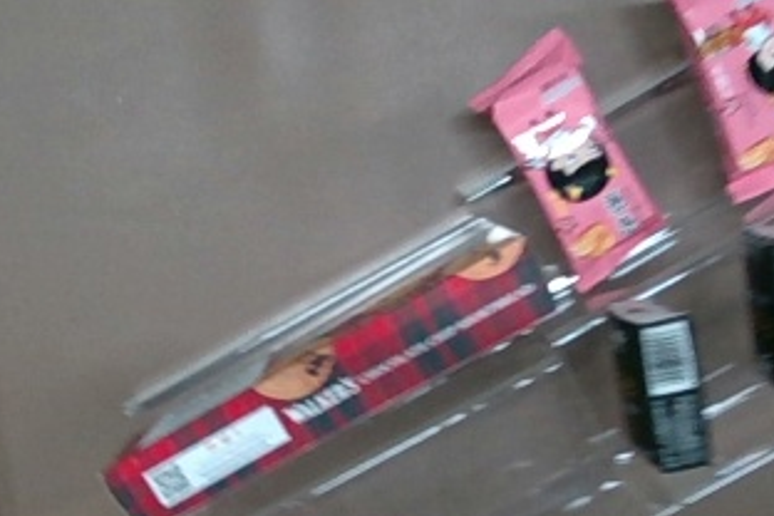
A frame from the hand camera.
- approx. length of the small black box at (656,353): 8.0 cm
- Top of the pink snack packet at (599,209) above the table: 6.4 cm
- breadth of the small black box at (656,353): 3.6 cm
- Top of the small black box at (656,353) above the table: 14.1 cm
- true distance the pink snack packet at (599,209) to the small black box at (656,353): 10.1 cm
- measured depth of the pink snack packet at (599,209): 49.5 cm
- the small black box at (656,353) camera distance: 43.1 cm
